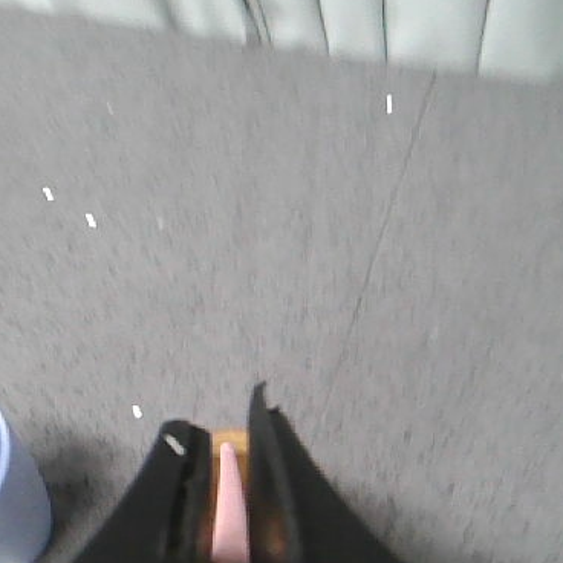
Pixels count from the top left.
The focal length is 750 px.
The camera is 42.1 cm above the floor.
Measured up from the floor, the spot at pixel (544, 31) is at 4.8 cm.
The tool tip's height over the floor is 30.9 cm.
